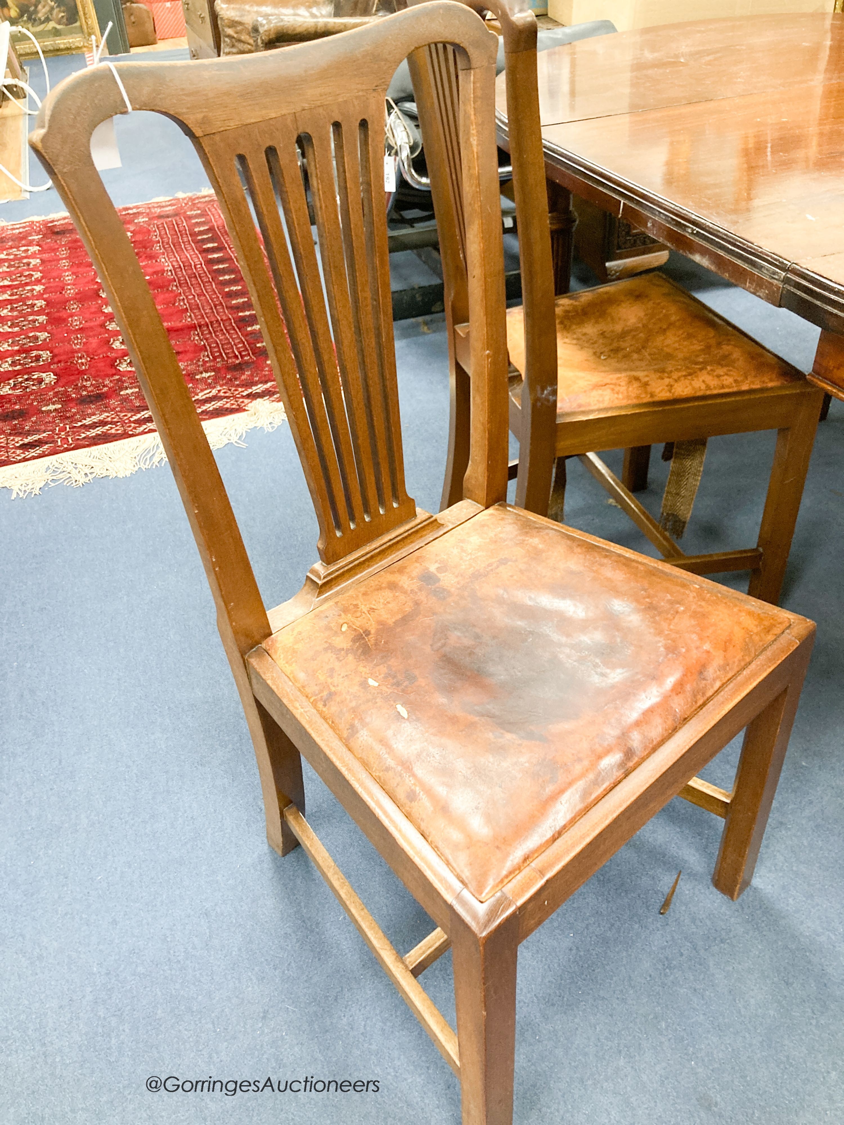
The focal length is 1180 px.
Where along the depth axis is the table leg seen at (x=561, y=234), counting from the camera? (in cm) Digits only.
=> 192.2
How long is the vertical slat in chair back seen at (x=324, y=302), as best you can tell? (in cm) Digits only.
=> 41.8
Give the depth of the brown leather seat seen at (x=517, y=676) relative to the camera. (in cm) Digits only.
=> 112.0
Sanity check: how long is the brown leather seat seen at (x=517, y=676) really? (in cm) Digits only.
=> 45.7
